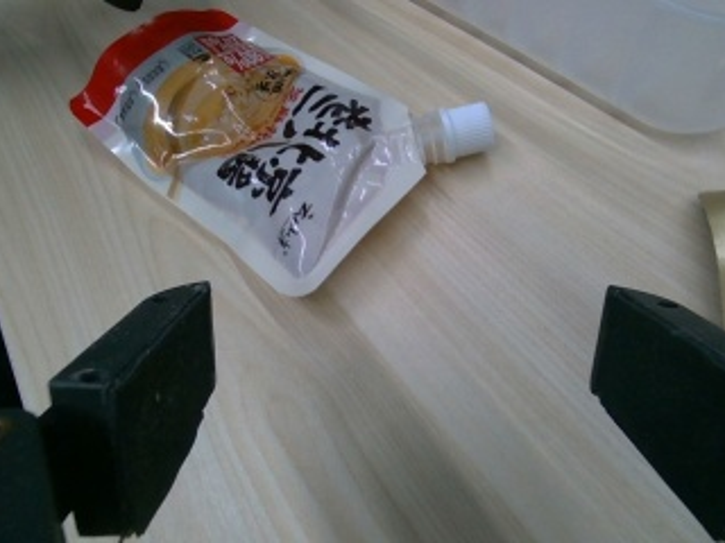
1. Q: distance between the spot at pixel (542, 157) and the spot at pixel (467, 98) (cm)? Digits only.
4.2
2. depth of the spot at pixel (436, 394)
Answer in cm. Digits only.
14.4
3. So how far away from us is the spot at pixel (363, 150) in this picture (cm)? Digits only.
17.6
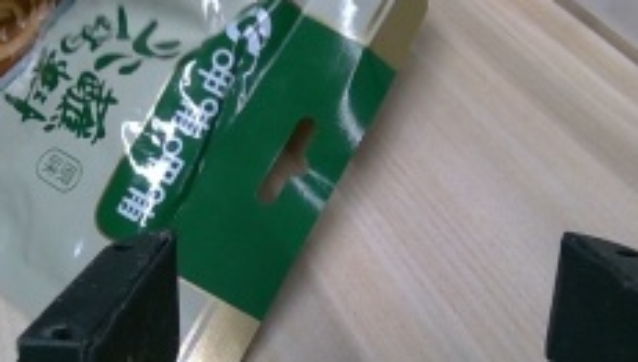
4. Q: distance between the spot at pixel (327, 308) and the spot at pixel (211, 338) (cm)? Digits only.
2.8
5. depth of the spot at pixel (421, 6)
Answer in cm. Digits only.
16.2
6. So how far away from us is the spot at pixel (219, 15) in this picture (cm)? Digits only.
16.4
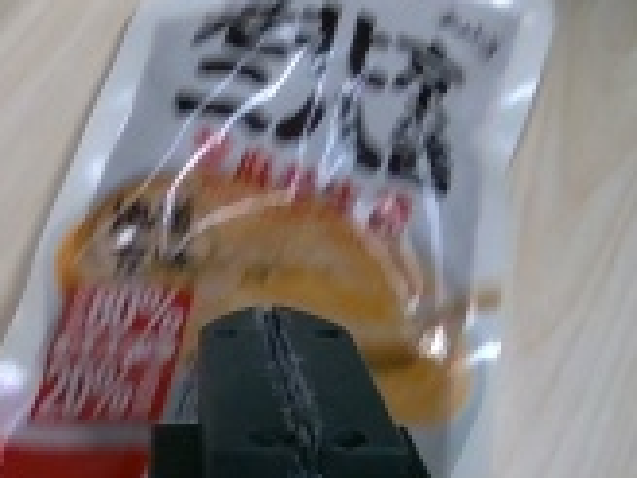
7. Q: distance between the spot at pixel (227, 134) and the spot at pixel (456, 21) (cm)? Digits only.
6.4
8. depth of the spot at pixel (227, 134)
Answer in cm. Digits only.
16.8
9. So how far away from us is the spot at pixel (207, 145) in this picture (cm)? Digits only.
16.6
